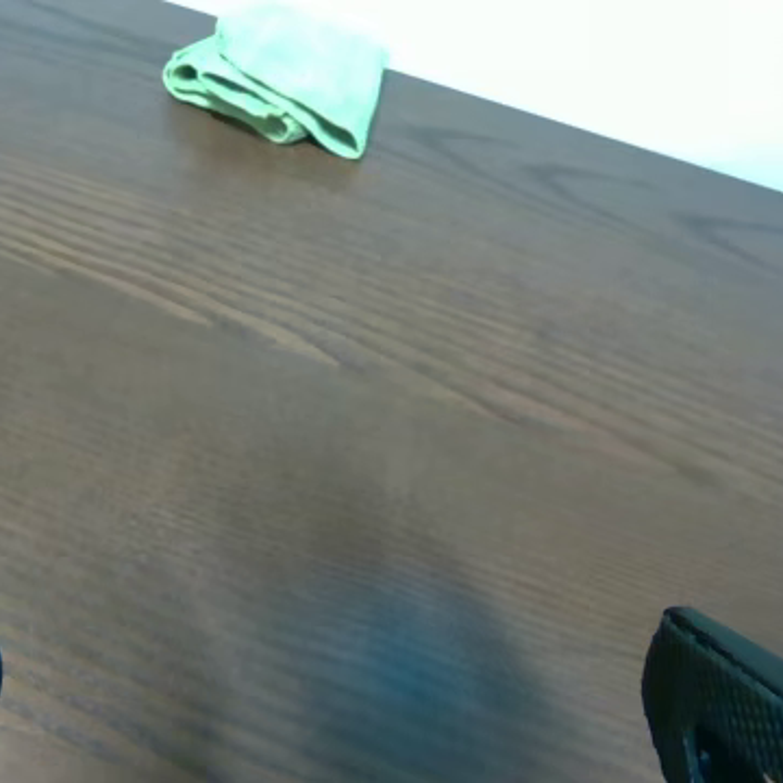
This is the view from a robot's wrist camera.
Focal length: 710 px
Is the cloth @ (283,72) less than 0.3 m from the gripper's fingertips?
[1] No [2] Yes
1
